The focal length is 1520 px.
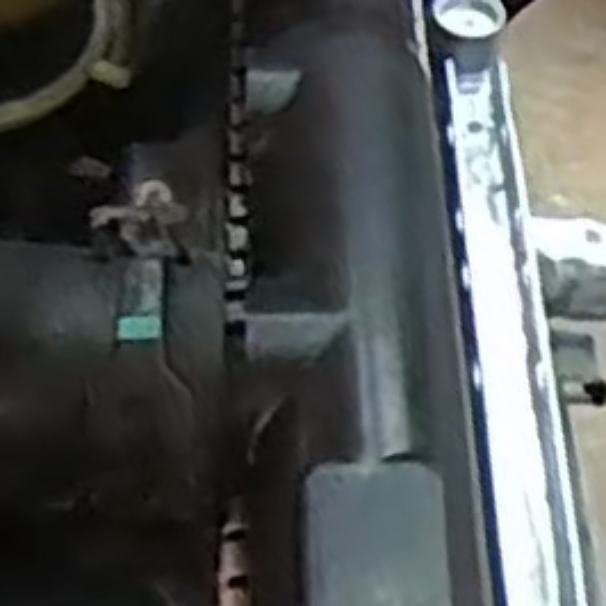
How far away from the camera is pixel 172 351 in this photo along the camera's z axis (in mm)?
268

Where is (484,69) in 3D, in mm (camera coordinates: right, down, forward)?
(50, -64, 416)

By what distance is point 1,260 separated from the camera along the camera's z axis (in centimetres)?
28.0

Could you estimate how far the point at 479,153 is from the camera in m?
0.403

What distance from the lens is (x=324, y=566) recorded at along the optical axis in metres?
0.246

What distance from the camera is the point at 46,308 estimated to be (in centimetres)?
27.4

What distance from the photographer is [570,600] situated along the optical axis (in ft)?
1.079

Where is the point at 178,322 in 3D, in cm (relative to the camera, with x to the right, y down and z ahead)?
(-2.2, 0.3, 27.0)

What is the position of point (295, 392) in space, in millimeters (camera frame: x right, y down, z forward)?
(-1, 16, 275)

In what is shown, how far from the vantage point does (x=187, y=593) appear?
0.295m

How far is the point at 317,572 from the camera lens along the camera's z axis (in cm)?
24.6

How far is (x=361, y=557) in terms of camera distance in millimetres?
248
